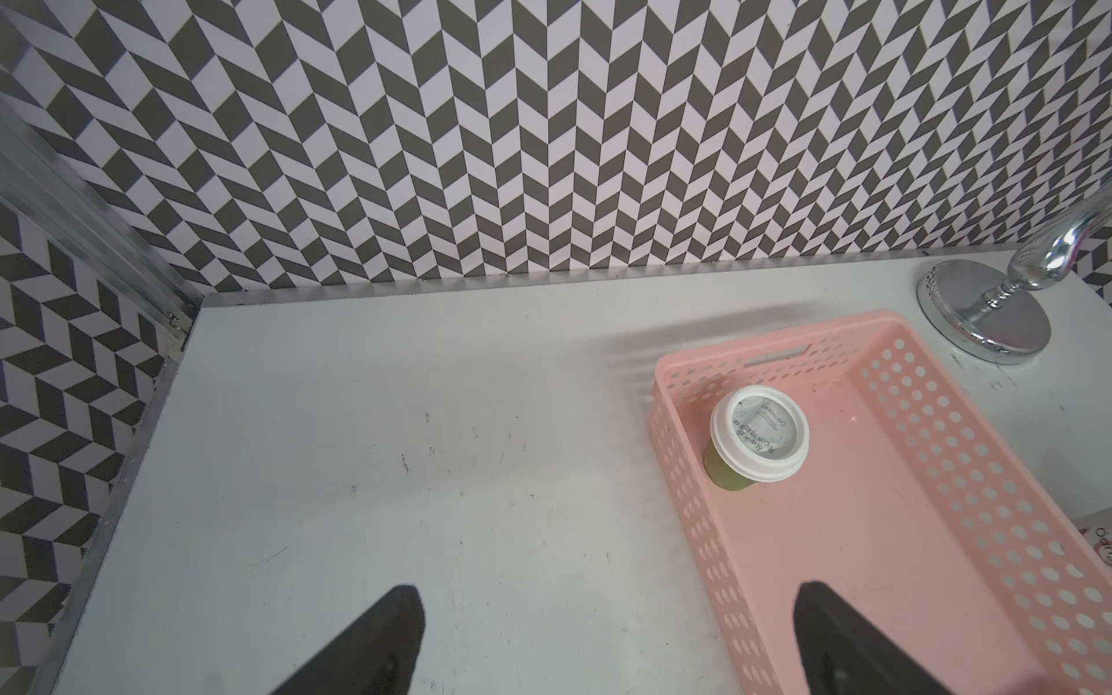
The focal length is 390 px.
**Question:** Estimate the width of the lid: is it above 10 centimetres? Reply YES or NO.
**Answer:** NO.

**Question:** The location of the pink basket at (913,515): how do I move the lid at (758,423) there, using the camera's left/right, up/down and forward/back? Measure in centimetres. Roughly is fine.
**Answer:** right by 16, down by 8, forward by 5

